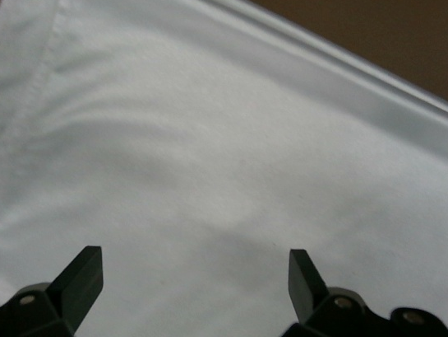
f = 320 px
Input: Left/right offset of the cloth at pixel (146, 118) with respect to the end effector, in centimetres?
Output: It's 4.7 centimetres to the left.
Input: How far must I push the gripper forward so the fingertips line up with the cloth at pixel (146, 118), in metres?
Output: 0.104 metres from the fingertips.
